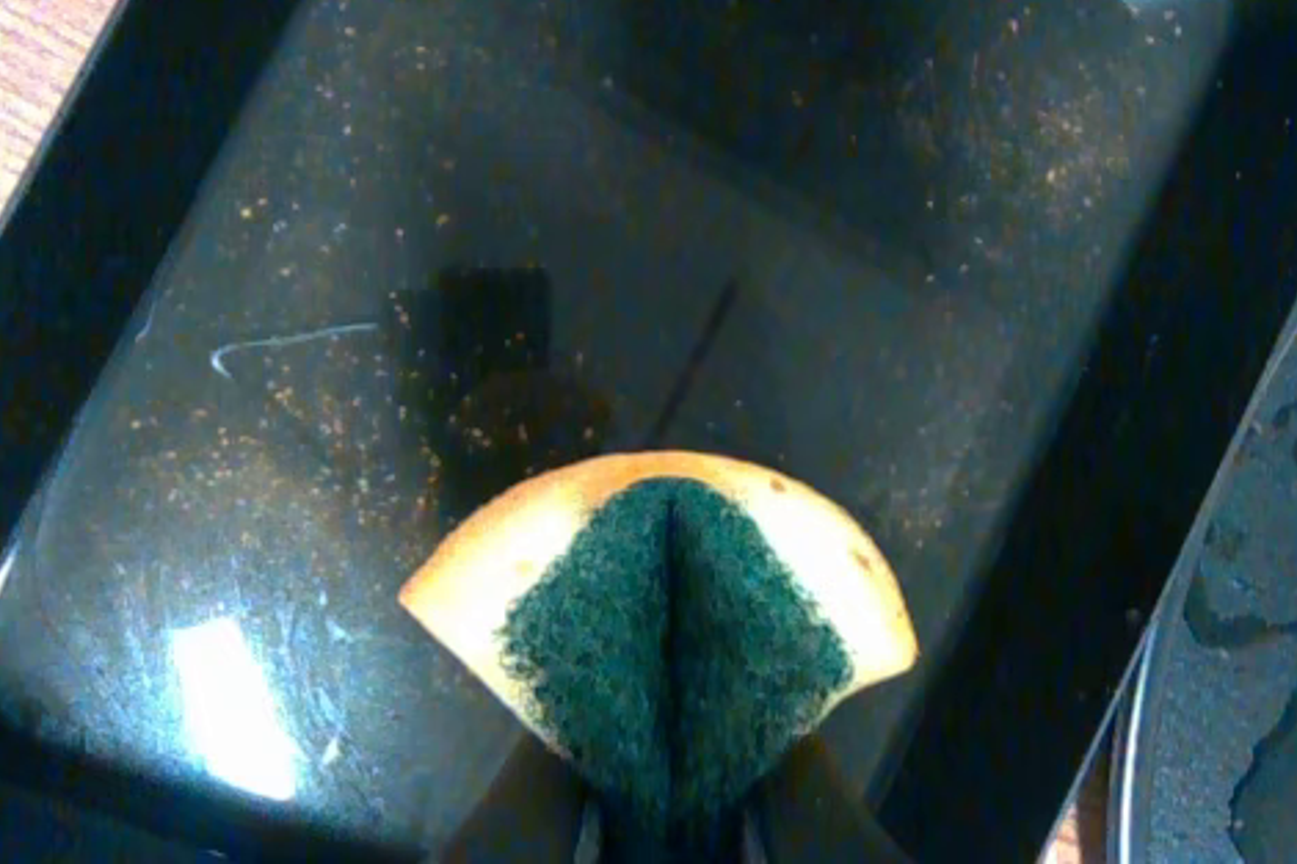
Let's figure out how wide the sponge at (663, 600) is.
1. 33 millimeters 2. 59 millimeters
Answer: 1.
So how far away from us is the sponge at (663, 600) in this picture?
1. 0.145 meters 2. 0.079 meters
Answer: 2.
